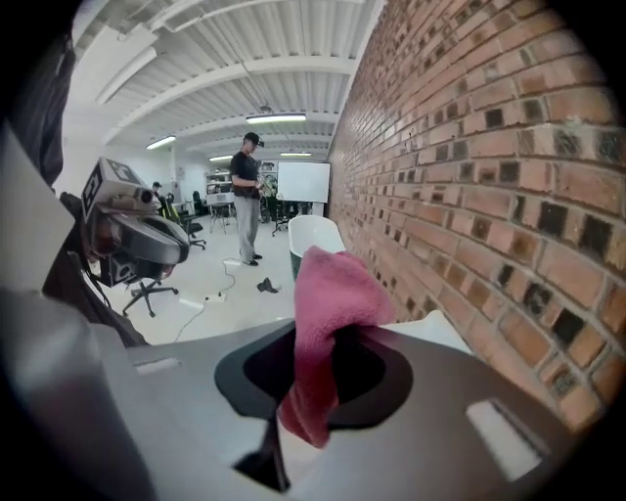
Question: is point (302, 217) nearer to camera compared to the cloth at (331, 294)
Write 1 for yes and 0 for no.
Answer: 0

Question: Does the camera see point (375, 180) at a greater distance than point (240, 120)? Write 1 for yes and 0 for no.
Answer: 0

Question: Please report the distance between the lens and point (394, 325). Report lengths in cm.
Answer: 31 cm

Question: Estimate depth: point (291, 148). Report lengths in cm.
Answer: 440 cm

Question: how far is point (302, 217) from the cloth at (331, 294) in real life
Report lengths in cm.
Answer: 222 cm

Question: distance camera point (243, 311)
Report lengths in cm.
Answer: 131 cm

